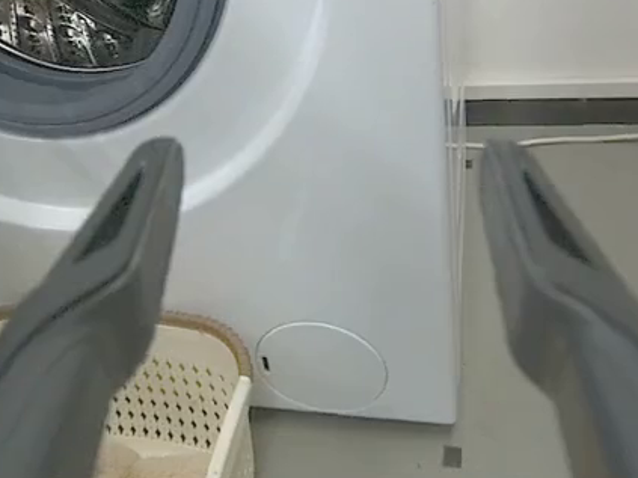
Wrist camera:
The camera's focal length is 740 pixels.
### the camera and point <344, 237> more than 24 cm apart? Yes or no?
yes

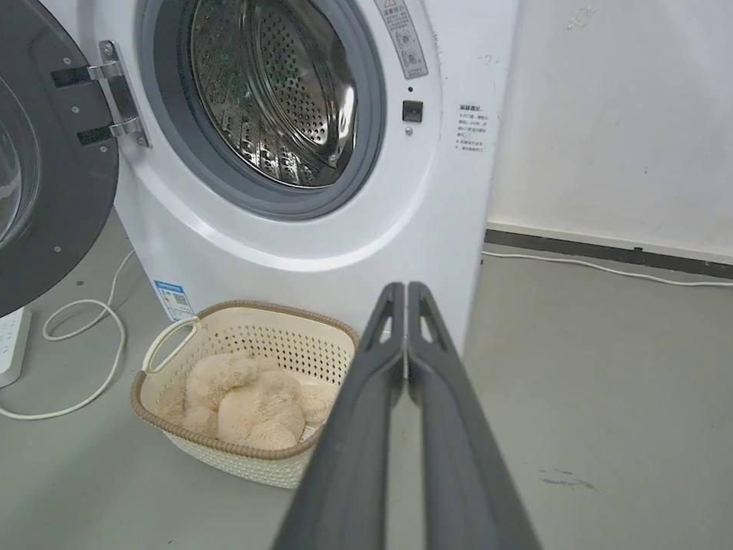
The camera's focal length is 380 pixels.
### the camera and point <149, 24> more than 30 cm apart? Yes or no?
yes

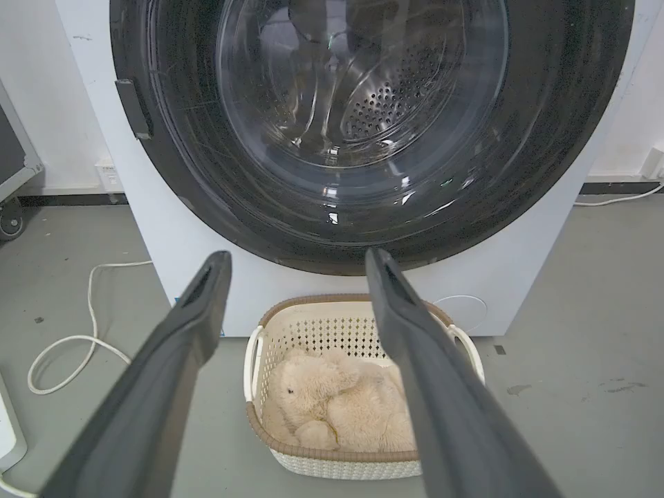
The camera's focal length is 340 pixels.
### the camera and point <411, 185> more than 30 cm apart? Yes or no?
yes

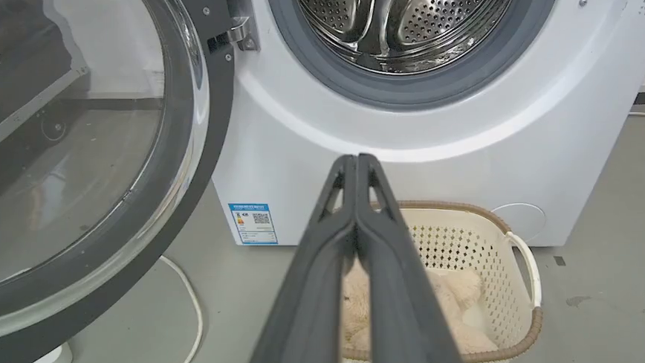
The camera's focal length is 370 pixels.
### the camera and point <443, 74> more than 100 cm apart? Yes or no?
no

